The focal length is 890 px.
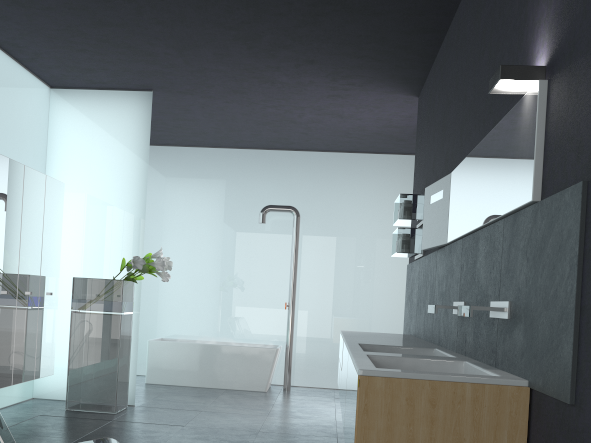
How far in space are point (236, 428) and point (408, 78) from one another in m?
4.11

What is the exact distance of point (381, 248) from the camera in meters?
14.2

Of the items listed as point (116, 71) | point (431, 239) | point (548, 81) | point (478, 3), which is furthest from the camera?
point (116, 71)

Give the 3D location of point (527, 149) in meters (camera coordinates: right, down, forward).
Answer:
(1.05, -0.32, 4.18)

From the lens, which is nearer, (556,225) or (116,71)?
(556,225)

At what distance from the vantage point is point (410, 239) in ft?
28.8

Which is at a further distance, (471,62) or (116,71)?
(116,71)

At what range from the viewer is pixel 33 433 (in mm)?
7925

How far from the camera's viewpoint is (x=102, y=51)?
9052 millimetres

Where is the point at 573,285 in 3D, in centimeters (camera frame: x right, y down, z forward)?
(100, 24, 330)

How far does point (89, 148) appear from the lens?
1062 centimetres

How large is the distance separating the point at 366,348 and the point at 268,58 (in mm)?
3729

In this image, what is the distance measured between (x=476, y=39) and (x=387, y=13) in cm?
149

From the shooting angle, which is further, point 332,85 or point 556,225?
point 332,85

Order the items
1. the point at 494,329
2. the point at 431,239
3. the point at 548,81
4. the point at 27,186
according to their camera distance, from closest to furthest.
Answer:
the point at 548,81 < the point at 494,329 < the point at 431,239 < the point at 27,186

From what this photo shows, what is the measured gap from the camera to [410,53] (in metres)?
8.75

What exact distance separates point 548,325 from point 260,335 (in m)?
10.8

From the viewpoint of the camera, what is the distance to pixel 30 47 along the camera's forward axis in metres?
9.00

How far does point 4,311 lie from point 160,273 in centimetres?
197

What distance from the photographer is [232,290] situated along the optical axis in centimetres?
1425

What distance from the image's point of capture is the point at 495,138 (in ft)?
16.5

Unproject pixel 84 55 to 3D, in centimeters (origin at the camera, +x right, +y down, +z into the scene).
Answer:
(-219, -172, 923)

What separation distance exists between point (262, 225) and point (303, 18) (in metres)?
6.79
